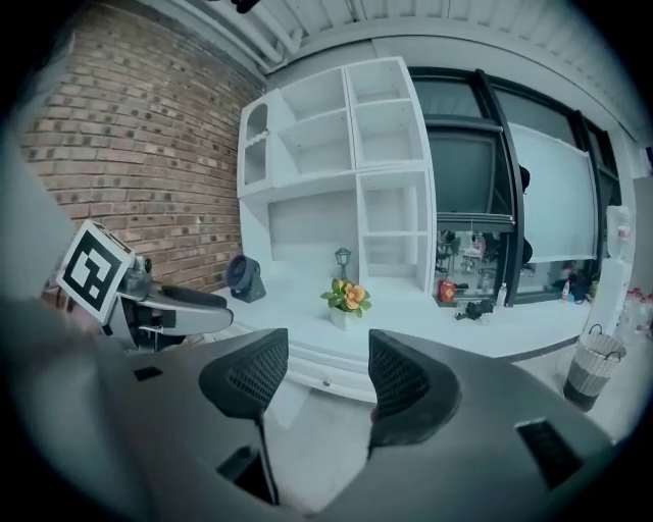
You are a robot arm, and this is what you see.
<question>From the camera, how far is pixel (x=190, y=193)?
(A) 646 mm (B) 1337 mm</question>
<answer>(A)</answer>
<question>What's the front-to-back distance from pixel (x=341, y=396) to pixel (x=442, y=290), relative to the camera?
(A) 3508 mm (B) 1638 mm (C) 765 mm</question>
<answer>(C)</answer>
<question>Does the gap between the lens and pixel (x=310, y=159) exceed 2000 mm?
(A) Yes (B) No</question>
<answer>(B)</answer>
<question>Which lies at a shorter distance from the camera: pixel (x=266, y=218) or pixel (x=217, y=238)?
(A) pixel (x=217, y=238) (B) pixel (x=266, y=218)</question>
<answer>(A)</answer>
